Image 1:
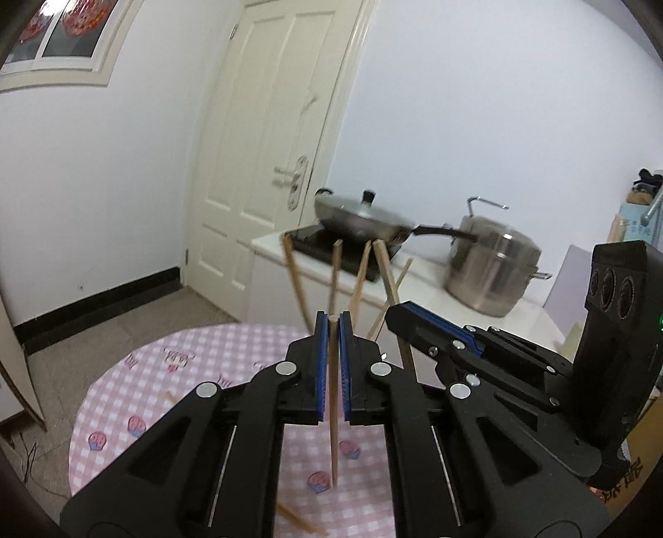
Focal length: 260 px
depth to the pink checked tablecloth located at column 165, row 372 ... 286 mm
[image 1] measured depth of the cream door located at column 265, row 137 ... 1129 mm
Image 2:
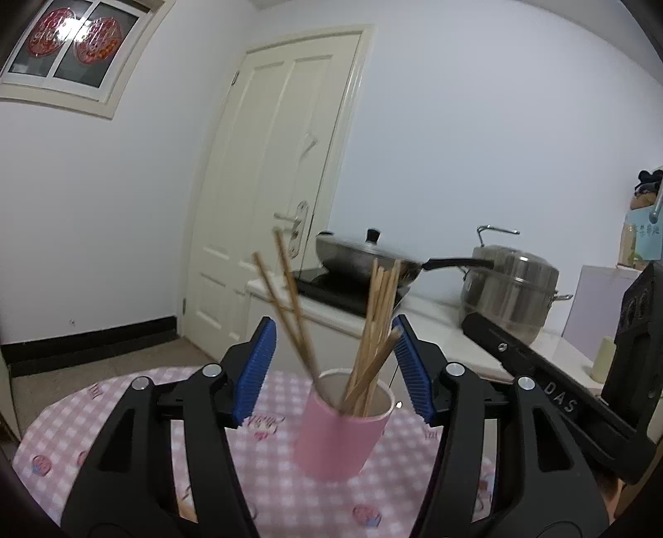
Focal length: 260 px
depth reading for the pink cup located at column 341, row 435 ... 178 mm
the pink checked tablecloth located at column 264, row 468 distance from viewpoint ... 190 mm
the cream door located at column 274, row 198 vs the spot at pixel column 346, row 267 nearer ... The spot at pixel column 346, row 267
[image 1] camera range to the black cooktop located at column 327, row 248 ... 664 mm
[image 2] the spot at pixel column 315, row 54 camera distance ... 1067 mm
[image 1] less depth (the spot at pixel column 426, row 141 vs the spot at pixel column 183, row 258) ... The spot at pixel column 426, row 141
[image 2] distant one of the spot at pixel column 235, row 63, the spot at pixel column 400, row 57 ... The spot at pixel column 235, row 63
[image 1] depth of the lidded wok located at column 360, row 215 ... 648 mm
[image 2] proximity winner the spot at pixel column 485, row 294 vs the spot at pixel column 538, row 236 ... The spot at pixel column 485, row 294
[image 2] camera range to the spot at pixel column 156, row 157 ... 1117 mm
